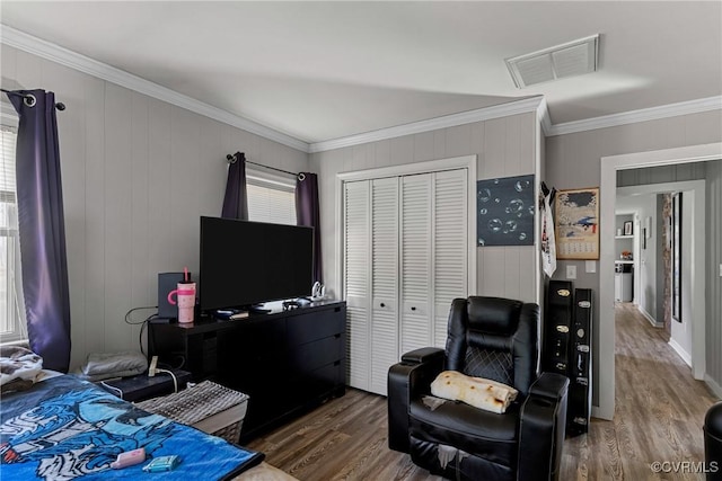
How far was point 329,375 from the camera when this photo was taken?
352 centimetres

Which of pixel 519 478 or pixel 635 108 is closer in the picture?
pixel 519 478

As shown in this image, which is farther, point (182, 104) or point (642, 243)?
point (642, 243)

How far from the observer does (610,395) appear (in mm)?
3197

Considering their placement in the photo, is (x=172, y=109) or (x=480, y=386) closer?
(x=480, y=386)

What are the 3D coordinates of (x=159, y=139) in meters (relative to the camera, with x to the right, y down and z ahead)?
(-1.49, -0.75, 2.73)

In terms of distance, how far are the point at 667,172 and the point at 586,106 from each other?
176 centimetres

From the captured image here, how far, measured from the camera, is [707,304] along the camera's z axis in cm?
395

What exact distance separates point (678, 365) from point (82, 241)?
6270 millimetres

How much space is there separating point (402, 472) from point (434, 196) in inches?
87.0

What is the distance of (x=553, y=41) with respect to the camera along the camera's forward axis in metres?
2.08

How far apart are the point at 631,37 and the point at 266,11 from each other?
6.44ft

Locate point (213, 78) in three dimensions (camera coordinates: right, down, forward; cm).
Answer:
(-102, -113, 257)

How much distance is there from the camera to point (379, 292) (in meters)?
3.71

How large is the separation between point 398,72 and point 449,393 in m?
2.13

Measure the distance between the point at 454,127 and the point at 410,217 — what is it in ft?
2.98

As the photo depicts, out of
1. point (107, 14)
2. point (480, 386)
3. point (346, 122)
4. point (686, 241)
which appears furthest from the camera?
point (686, 241)

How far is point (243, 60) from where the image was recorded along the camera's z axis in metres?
2.32

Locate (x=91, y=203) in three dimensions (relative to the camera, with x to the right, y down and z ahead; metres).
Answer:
(-1.71, -0.24, 2.34)

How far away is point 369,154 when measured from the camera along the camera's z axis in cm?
381

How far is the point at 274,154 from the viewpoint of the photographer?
3750mm

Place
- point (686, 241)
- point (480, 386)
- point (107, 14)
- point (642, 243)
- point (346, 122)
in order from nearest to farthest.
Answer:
point (107, 14) → point (480, 386) → point (346, 122) → point (686, 241) → point (642, 243)

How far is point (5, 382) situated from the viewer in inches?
62.1
